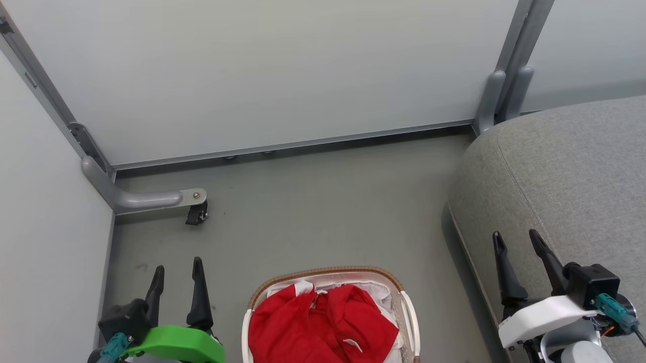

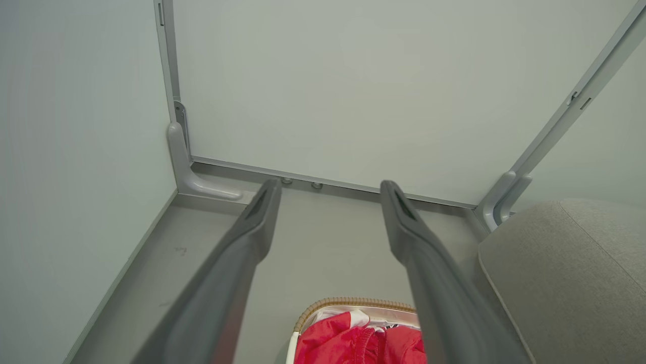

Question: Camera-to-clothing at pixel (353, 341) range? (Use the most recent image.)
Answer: 380 millimeters

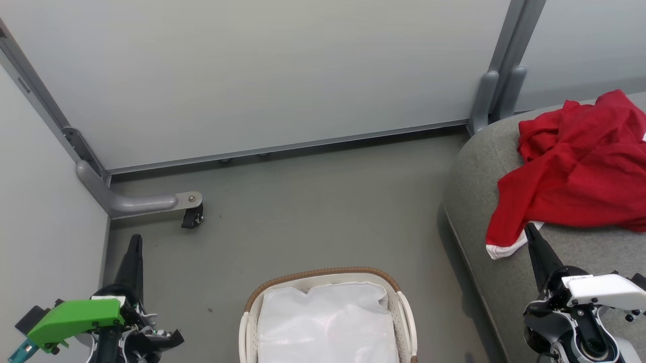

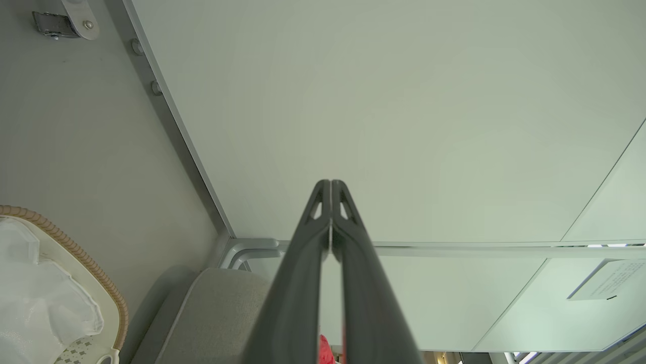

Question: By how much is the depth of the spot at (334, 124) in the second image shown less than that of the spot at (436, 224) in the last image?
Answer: 133 millimeters

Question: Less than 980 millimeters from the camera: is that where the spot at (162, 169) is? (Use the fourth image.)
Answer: yes

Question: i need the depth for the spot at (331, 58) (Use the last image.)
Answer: 514 millimeters

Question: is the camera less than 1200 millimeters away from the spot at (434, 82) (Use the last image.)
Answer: yes

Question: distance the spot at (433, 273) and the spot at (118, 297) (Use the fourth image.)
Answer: 922 millimeters

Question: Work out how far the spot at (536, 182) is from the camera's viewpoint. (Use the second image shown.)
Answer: 785 millimeters

